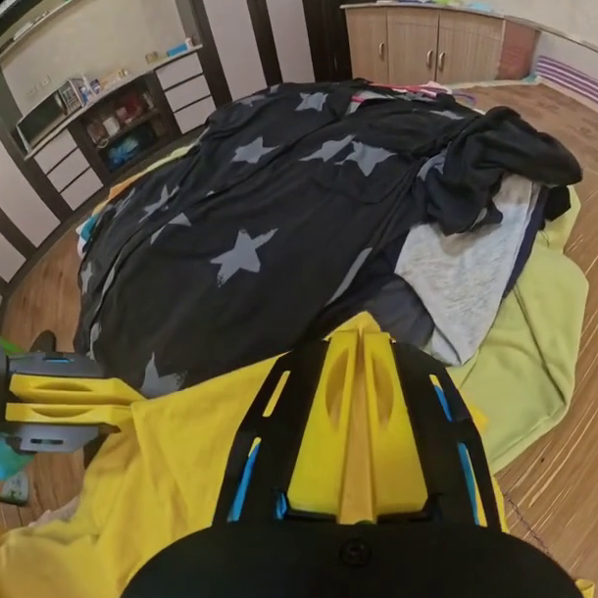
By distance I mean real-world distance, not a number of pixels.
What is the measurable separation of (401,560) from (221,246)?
30.7cm

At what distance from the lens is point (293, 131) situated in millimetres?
418

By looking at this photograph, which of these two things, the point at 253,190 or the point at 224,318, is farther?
the point at 253,190

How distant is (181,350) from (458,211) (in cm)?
27.8

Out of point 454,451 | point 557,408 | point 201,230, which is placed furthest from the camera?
point 201,230

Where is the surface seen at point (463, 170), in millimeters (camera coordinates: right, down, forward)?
(142, -123, 207)

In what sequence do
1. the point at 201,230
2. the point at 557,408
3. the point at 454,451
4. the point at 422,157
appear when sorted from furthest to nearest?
the point at 201,230 > the point at 422,157 > the point at 557,408 > the point at 454,451

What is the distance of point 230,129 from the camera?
46.6cm

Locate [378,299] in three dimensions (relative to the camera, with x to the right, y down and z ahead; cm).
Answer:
(7.2, -0.1, 24.4)

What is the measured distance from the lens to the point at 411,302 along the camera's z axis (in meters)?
0.238

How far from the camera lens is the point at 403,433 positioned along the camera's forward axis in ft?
0.216

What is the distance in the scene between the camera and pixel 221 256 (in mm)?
293

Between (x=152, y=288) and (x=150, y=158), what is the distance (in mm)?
2756

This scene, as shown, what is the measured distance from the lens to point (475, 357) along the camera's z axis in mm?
207

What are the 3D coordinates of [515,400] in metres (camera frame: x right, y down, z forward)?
(0.191, 0.087, 0.183)

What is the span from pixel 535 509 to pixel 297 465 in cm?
24.8

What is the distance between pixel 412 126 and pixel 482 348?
0.263 metres

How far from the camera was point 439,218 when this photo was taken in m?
0.222

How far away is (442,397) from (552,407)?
0.686 ft

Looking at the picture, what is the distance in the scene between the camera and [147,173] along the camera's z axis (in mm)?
508

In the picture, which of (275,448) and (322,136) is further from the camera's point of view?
(322,136)

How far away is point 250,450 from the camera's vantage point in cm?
6.8
